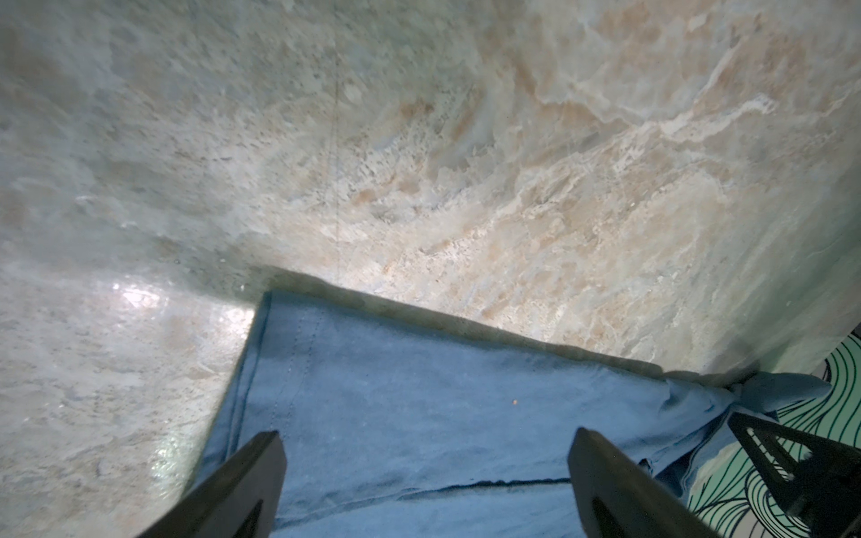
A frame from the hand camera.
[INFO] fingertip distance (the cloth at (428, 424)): 87 mm
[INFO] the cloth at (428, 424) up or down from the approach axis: down
